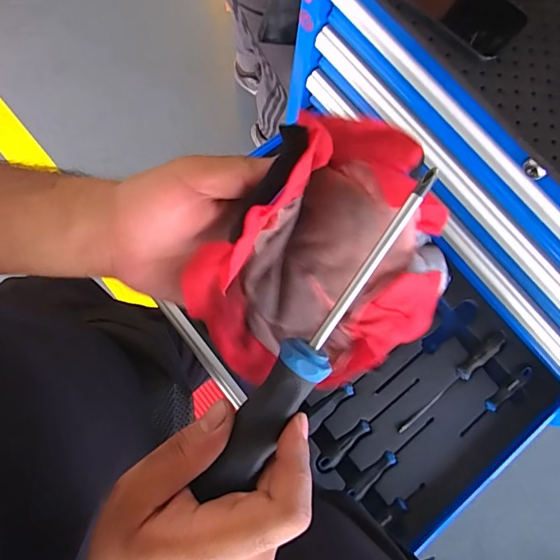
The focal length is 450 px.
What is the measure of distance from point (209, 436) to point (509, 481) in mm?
1438

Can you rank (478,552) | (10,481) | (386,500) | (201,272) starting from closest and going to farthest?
(201,272)
(10,481)
(386,500)
(478,552)

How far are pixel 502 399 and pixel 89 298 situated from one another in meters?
0.59

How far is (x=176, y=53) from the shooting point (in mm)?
1866

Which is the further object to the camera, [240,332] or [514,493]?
[514,493]

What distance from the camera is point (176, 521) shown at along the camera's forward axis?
7.82 inches

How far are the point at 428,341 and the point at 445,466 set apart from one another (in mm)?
180

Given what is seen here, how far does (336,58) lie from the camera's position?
602 mm

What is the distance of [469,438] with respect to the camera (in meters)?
0.65

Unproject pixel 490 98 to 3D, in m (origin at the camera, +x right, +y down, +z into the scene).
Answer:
(0.198, -0.171, 0.422)

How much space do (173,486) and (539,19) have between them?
530mm

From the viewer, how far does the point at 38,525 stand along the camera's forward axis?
0.26 metres

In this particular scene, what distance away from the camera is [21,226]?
0.27 metres

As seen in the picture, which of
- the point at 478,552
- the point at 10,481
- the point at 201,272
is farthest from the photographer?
the point at 478,552

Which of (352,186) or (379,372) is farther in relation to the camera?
(379,372)

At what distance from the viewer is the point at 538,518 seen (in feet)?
4.25

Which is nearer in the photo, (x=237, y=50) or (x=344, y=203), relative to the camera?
(x=344, y=203)

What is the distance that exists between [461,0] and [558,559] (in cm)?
144.2

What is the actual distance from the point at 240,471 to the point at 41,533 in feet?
0.46

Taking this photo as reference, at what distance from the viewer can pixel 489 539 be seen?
4.233ft

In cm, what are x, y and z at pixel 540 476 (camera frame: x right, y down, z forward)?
(77.4, 58.4, 133.0)

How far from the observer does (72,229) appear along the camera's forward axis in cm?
26.5

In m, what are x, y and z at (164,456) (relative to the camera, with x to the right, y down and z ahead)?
(-0.055, 0.084, 0.214)
